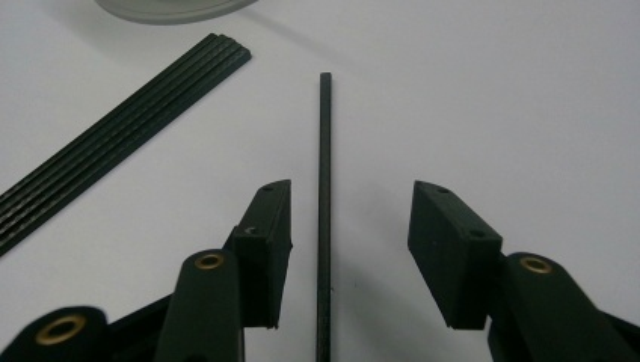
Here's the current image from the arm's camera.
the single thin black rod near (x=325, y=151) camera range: 16.2 cm.
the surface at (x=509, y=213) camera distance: 14.3 cm.
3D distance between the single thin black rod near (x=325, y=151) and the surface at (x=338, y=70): 5.8 cm.
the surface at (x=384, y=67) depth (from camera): 19.0 cm.
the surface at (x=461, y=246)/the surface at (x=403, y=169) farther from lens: The surface at (x=403, y=169).
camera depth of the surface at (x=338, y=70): 19.1 cm.
